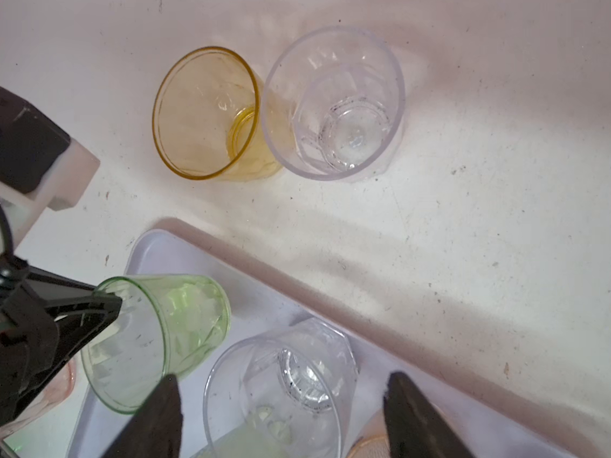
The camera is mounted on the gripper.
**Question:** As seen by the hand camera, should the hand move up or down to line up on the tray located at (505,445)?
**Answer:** down

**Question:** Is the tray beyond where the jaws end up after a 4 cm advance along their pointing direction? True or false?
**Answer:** True.

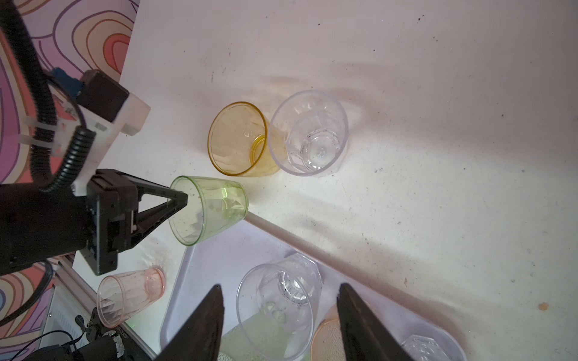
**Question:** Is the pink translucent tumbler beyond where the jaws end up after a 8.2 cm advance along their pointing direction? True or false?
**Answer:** True.

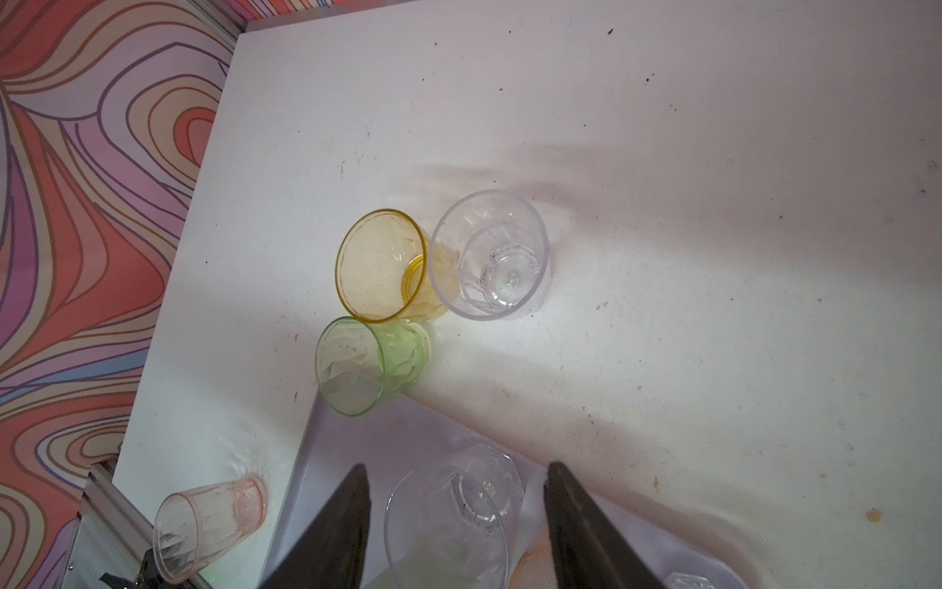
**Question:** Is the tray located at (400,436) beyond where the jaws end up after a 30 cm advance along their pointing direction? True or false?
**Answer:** False.

